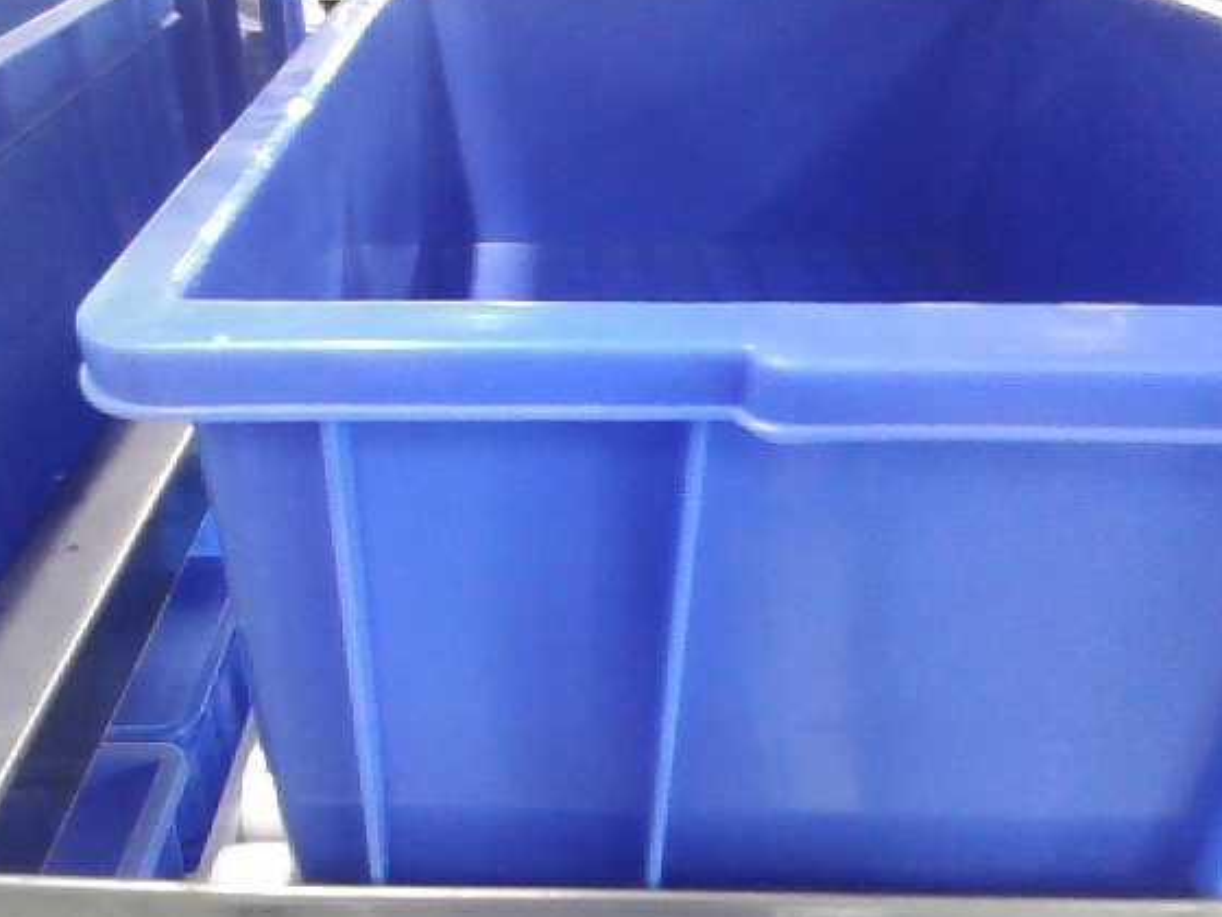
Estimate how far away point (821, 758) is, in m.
0.250
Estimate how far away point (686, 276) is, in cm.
60.9
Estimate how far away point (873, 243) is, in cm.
64.4
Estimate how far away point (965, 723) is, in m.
0.242
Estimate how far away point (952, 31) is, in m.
0.591
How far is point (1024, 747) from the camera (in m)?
0.247
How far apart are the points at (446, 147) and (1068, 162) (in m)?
0.329
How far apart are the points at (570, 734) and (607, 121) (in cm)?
45.1
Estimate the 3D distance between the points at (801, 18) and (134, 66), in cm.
35.0
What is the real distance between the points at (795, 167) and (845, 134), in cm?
3.2
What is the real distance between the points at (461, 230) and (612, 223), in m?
0.091
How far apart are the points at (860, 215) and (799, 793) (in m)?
0.464
